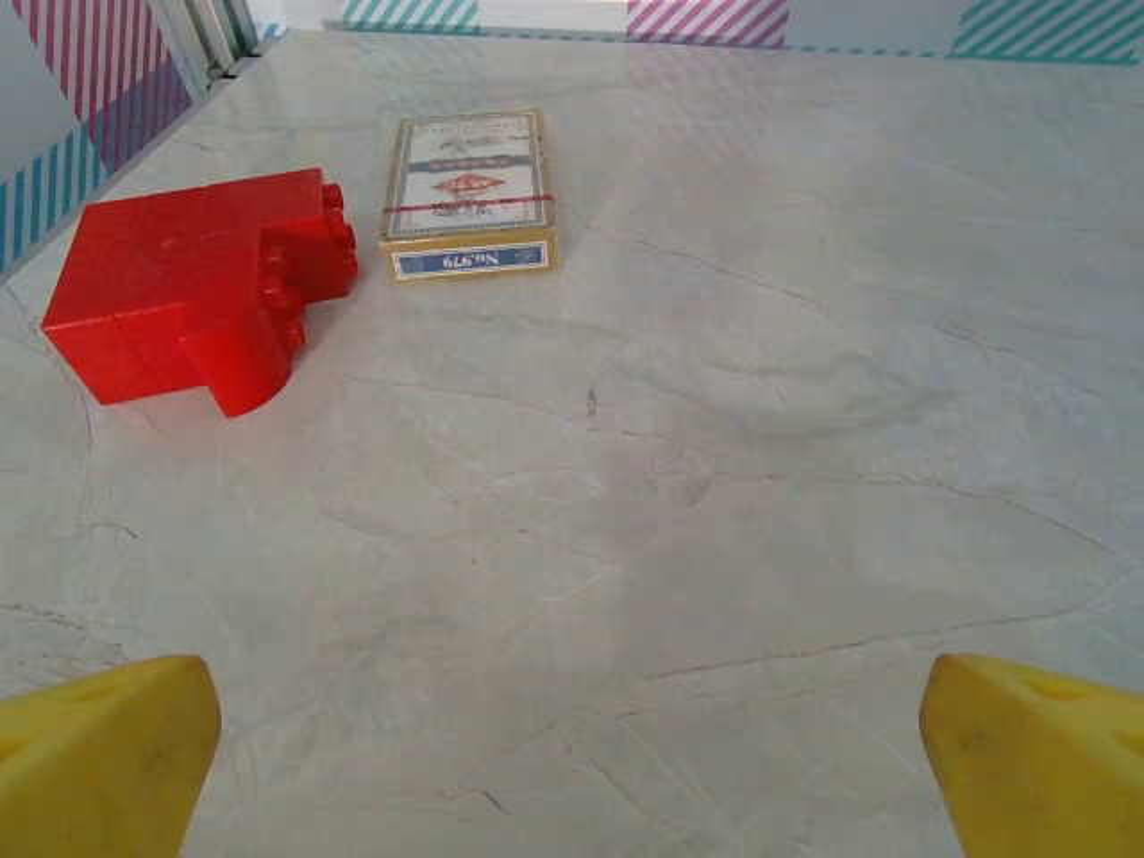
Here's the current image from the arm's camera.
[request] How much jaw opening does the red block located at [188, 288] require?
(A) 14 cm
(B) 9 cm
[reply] B
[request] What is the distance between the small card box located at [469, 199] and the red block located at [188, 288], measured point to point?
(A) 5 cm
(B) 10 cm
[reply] B
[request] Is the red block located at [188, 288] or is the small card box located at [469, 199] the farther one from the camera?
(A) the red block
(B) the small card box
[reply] B
